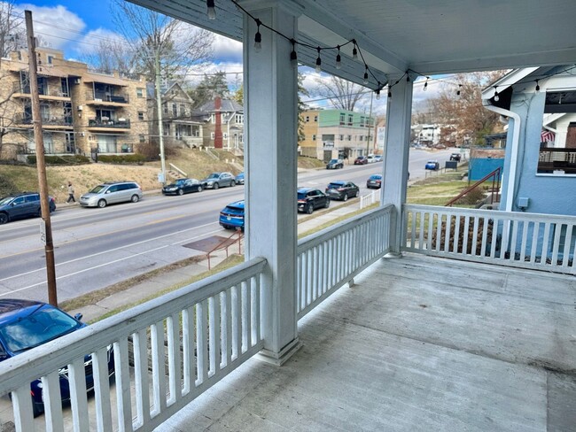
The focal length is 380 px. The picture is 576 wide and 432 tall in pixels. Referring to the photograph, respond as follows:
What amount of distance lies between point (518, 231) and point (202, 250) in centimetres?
495

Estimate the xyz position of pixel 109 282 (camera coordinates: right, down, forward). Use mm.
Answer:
(-1313, 492, 2828)

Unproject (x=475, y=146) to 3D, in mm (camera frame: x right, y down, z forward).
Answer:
(4857, -1803, 9969)

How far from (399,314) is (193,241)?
2159 millimetres

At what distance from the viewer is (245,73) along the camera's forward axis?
2340 mm

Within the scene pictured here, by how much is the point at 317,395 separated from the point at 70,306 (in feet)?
5.39

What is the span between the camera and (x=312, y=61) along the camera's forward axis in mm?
3637

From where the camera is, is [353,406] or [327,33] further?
[327,33]

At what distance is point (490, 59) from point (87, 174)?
4.06 m

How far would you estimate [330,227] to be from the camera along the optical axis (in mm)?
3398

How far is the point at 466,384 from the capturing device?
2361mm

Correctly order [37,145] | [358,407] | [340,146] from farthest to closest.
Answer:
[340,146]
[358,407]
[37,145]

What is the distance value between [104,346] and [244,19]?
1.91m

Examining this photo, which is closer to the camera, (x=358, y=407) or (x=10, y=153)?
(x=10, y=153)

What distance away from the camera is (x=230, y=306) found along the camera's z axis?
7.45 feet

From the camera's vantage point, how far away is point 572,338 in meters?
2.94

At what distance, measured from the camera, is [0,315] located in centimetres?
174

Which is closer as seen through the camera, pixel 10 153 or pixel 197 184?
pixel 10 153

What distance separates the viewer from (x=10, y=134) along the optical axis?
5.43 ft

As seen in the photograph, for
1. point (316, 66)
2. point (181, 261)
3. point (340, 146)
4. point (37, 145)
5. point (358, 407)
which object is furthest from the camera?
point (340, 146)

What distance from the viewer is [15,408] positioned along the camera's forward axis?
127 cm

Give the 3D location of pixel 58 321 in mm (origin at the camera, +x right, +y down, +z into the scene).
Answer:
(-1162, 535, 1943)

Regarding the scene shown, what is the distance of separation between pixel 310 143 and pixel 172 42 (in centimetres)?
156
